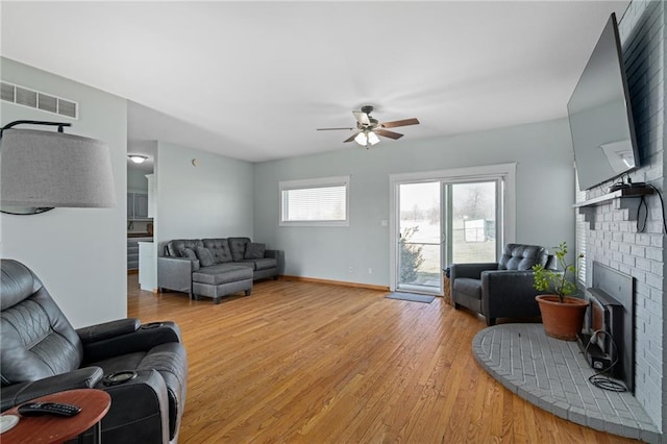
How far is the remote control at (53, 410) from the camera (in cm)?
101.5
